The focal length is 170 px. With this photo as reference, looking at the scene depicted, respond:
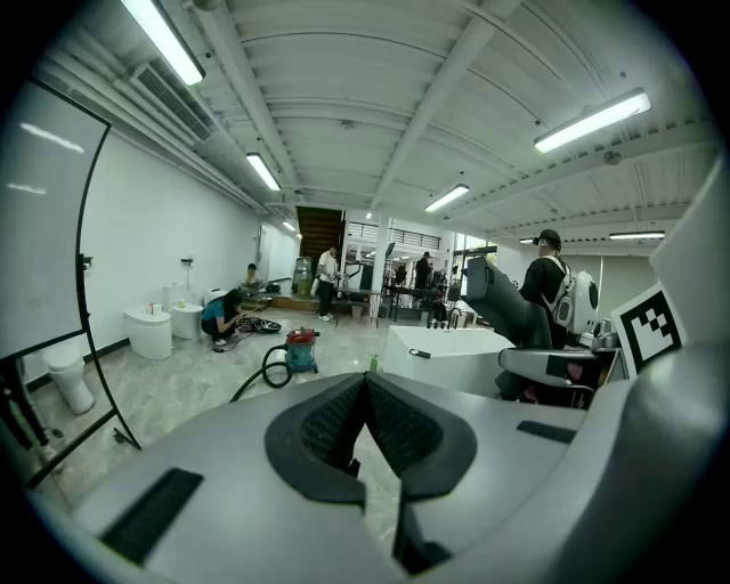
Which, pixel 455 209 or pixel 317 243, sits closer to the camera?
pixel 455 209

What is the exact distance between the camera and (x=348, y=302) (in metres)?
4.574

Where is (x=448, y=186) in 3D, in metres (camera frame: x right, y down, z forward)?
(1.647, -2.070, 2.925)

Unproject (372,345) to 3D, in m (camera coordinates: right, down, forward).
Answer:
(0.119, 0.900, 2.816)

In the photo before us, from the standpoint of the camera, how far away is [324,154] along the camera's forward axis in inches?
93.39

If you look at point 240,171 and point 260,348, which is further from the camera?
point 240,171

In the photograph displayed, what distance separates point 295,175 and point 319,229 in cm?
244.0

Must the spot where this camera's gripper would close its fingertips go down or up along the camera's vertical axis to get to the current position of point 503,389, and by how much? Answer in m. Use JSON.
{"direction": "down", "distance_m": 0.059}

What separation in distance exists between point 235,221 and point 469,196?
5.611 m

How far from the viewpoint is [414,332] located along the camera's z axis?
189.7cm

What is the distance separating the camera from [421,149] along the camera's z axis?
6.741 ft

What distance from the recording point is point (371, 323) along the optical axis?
158.59 inches

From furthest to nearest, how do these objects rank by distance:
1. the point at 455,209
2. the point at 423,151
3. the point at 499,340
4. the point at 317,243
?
the point at 317,243 > the point at 455,209 > the point at 423,151 > the point at 499,340

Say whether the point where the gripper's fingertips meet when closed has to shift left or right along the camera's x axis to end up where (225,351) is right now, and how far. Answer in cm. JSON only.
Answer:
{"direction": "left", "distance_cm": 186.0}

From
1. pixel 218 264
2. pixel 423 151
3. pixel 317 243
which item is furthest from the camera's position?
pixel 317 243

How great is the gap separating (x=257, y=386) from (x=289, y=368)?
364mm

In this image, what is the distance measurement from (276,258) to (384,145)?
19.528 ft

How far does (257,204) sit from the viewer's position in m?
3.834

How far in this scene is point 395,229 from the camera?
6.058m

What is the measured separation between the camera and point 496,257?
5.639 m

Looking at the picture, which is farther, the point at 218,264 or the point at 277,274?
the point at 277,274

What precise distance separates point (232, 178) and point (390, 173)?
3399 mm

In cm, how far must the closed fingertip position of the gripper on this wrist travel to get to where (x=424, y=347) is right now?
157.0

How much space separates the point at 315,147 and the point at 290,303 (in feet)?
11.625

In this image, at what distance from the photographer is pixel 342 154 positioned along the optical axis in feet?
7.781

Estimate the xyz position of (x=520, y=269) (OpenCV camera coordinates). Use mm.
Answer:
(5751, -796, 5134)

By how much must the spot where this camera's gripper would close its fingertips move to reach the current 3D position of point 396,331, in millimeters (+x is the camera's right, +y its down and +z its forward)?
(341, 398, 1789)
